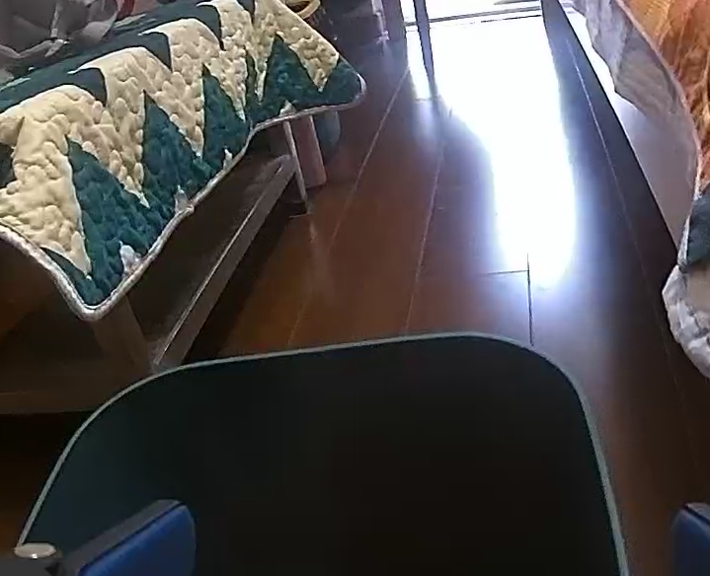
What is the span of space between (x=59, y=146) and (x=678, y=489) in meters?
0.556

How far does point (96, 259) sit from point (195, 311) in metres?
0.234

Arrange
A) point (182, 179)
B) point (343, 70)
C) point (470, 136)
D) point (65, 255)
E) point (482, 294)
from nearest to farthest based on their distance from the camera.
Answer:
point (65, 255), point (182, 179), point (482, 294), point (343, 70), point (470, 136)

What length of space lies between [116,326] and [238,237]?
31.3 cm

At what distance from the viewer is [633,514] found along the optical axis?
52.9 centimetres

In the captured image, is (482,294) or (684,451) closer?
(684,451)

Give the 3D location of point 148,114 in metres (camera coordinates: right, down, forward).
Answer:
(-0.194, -0.162, 0.659)

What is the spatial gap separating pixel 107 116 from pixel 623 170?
81.8 centimetres

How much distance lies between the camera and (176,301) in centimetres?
77.4

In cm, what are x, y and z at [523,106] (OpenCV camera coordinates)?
(34.5, -38.3, 148.0)

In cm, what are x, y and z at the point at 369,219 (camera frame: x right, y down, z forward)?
(2.2, -10.4, 112.0)

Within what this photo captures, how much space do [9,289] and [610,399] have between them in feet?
2.217

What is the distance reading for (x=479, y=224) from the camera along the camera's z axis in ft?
3.374

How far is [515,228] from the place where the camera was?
996 millimetres

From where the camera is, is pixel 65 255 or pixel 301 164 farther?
pixel 301 164

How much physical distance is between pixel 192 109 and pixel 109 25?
187 millimetres

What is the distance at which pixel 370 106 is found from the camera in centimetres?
166.9

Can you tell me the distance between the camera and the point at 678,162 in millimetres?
485

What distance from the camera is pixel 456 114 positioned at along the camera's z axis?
1.492 meters

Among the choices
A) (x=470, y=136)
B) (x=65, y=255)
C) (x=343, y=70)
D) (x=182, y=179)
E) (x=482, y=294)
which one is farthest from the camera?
(x=470, y=136)

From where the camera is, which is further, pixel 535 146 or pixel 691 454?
pixel 535 146

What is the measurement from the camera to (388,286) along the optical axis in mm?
928

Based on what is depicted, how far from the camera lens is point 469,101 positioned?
5.137 feet
